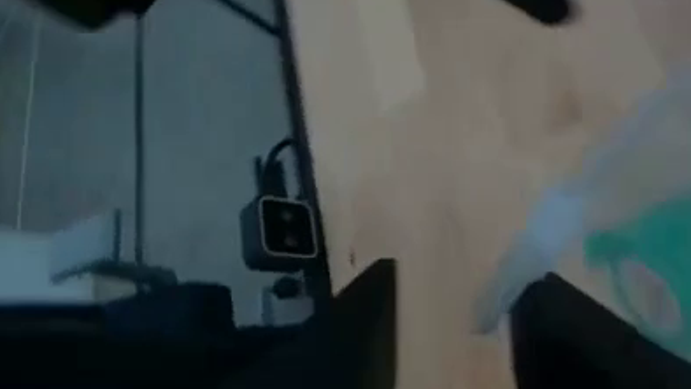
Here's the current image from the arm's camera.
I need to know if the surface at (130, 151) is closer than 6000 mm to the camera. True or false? true
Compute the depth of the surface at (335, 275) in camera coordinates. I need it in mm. 401
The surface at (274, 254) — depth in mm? 384
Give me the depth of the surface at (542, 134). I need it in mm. 298
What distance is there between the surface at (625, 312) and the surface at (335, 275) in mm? 201
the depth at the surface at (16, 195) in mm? 3915
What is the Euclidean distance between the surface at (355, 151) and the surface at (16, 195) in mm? 4121
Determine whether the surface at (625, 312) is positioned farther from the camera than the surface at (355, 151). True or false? false
